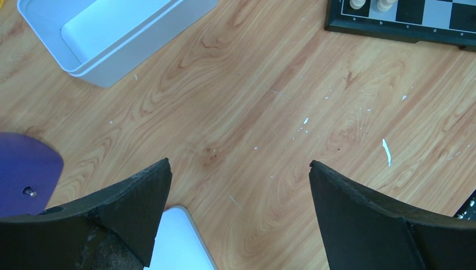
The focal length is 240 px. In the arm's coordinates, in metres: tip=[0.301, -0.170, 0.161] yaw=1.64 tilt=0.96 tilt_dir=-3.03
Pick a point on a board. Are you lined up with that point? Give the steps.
Board: at (435, 21)
Where the gripper would land if it went straight down: (246, 160)
Offset right in the image ≈ 0.221 m
Offset up in the image ≈ 0.167 m
Image right, in the arm's axes = (cos(yaw), sin(yaw)) = (cos(1.64), sin(1.64)) = (-0.069, 0.998)
Image up, in the arm's axes = (-sin(yaw), cos(yaw)) = (-0.998, -0.069)
Move = offset right * image right + offset up * image up = 0.221 * (-0.069, 0.998) + 0.167 * (-0.998, -0.069) = (-0.182, 0.209) m
Target = tip + move = (0.301, -0.170) + (-0.182, 0.209) = (0.119, 0.039) m
Length of the move = sqrt((-0.182)^2 + 0.209^2) = 0.277 m
Lined up (within 0.02 m)? 0.277 >= 0.02, so no
